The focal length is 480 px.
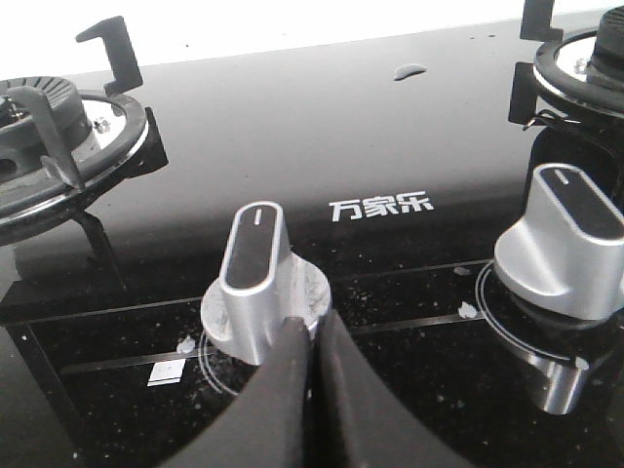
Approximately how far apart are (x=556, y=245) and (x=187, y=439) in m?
0.120

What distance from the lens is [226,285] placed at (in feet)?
0.421

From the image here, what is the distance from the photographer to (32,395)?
0.157 m

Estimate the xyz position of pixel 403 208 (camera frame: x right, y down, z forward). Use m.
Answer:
(0.041, -0.003, 0.219)

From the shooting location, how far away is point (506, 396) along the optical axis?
13.8cm

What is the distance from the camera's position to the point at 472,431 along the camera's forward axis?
13.0cm

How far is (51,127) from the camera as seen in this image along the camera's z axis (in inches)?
8.77

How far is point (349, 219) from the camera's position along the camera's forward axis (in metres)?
0.216

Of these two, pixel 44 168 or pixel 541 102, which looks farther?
pixel 541 102

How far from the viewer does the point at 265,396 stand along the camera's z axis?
0.074 meters

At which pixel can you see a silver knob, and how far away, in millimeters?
(255, 283), 128 millimeters

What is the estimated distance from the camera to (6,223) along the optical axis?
0.240 m

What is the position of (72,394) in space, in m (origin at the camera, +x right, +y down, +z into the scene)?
(-0.077, 0.058, 0.155)

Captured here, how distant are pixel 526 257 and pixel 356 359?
0.092m

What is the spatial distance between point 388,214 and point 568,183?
0.081m

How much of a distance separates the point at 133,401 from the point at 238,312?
0.051 meters

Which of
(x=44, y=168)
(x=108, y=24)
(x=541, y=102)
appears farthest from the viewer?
(x=108, y=24)

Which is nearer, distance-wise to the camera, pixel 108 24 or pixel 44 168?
pixel 44 168
